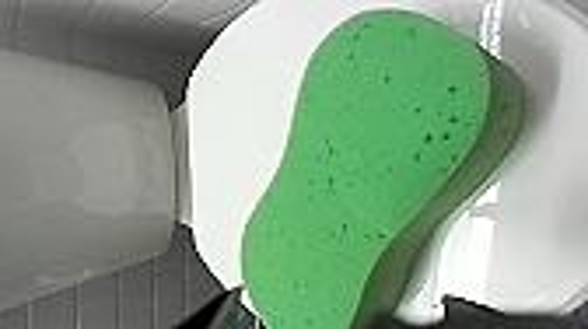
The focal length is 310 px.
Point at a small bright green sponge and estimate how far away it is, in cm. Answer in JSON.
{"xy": [390, 120], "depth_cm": 16.5}
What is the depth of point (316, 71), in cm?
19.9
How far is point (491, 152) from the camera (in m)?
0.158
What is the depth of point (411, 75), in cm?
15.6
